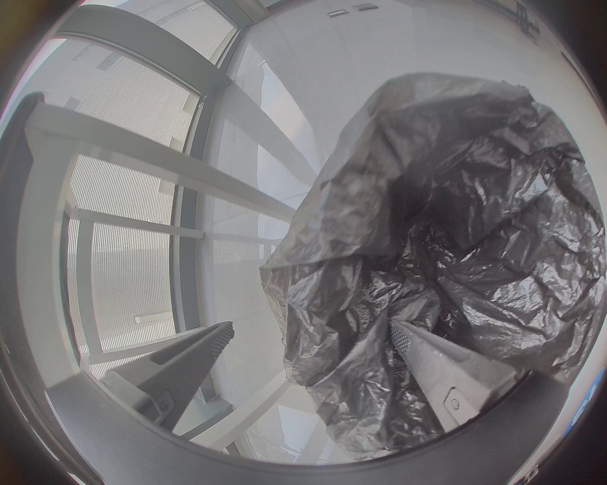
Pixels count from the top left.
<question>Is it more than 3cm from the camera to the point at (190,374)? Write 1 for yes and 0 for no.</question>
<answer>1</answer>
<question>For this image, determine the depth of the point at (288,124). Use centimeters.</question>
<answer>40.0cm</answer>
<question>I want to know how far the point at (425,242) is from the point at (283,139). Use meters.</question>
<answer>0.416m</answer>
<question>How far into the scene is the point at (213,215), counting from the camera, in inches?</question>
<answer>19.5in</answer>
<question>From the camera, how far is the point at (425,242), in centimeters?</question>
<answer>21.8cm</answer>
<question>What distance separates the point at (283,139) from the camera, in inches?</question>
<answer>15.8in</answer>
